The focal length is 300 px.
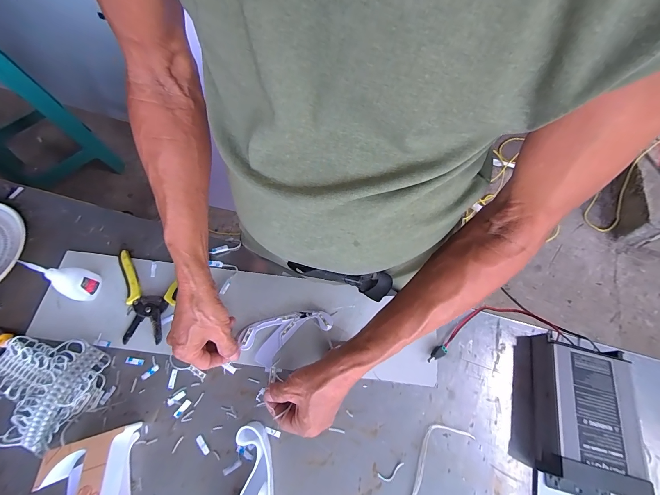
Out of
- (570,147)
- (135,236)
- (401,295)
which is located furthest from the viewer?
(135,236)

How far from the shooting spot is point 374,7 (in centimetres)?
14.5

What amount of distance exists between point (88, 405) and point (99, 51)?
1885mm

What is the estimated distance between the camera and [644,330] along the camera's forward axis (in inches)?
49.28

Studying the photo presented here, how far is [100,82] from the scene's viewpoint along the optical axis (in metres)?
1.539

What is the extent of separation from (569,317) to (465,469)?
1.172 m

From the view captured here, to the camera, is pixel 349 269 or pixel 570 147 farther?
pixel 349 269

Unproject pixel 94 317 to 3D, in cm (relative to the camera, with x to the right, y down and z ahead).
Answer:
(-35.7, 10.6, 45.0)

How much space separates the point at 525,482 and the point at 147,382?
535 mm

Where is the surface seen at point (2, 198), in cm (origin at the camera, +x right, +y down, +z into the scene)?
(-57.0, -8.5, 51.6)

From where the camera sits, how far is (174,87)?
1.077 feet

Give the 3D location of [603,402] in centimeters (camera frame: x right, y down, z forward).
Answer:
(36.3, 20.5, 39.4)

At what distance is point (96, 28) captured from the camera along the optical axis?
4.990 feet

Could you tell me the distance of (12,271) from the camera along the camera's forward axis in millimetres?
456

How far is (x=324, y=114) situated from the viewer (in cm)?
22.6

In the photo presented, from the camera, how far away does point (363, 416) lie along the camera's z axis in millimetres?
415

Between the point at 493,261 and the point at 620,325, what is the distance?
58.50 inches

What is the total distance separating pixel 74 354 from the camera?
40.7cm

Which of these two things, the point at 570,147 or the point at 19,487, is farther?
the point at 19,487

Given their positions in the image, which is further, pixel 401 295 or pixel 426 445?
pixel 426 445

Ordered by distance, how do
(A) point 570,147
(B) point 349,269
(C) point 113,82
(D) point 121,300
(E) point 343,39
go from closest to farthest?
(E) point 343,39, (A) point 570,147, (B) point 349,269, (D) point 121,300, (C) point 113,82

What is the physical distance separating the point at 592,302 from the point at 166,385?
1.670 meters

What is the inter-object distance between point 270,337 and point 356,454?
0.195m
